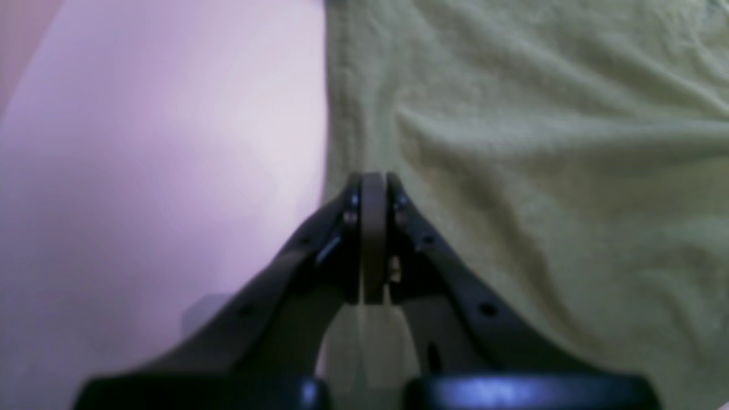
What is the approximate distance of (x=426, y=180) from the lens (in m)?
0.17

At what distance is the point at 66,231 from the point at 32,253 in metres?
0.03

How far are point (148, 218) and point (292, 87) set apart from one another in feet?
0.37

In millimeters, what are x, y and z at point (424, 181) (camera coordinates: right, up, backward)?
(30, 15, -170)

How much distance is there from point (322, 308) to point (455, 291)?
0.04 m

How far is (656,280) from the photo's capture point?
160mm

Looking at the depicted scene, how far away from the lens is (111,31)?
0.19 meters

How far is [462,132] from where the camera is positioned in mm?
171

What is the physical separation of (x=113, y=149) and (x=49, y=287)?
89 mm

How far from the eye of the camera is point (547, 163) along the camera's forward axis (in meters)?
0.17

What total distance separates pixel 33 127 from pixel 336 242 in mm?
229

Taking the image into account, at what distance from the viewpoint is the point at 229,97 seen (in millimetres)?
178

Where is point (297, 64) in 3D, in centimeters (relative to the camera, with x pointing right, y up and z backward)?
(-4.2, 8.3, -17.7)

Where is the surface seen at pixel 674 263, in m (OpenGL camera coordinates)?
(0.160, -0.029, -0.161)

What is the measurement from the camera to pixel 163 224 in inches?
6.91

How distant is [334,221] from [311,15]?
0.481 ft

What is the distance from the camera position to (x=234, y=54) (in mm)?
180

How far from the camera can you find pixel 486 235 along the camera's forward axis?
0.552 ft
